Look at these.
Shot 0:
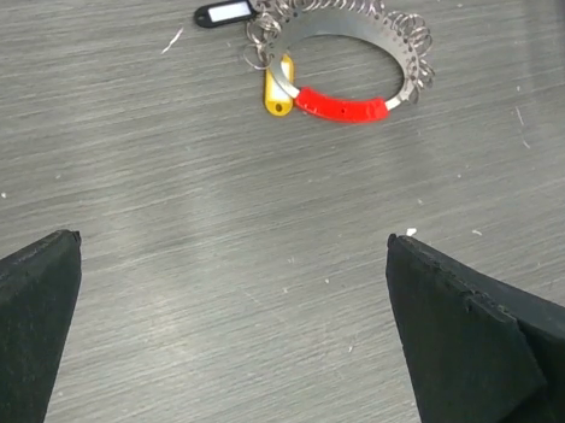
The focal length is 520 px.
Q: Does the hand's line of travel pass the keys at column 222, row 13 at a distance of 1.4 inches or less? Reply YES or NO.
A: NO
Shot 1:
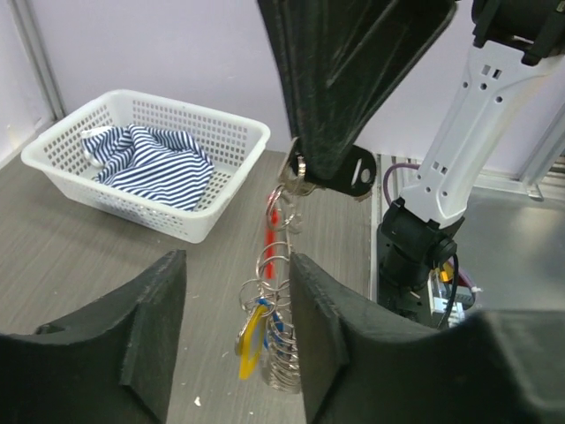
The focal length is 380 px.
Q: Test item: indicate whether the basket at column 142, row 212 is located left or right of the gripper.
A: left
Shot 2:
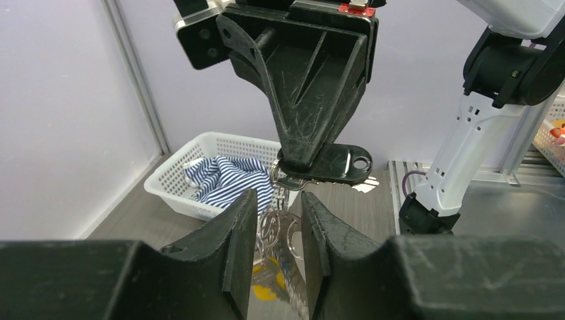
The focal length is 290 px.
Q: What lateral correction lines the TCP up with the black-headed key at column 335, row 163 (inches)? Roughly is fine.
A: 1 to the right
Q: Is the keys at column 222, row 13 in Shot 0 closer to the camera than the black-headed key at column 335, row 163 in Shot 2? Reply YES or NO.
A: NO
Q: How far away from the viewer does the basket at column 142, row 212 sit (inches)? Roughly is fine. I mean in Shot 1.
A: 23
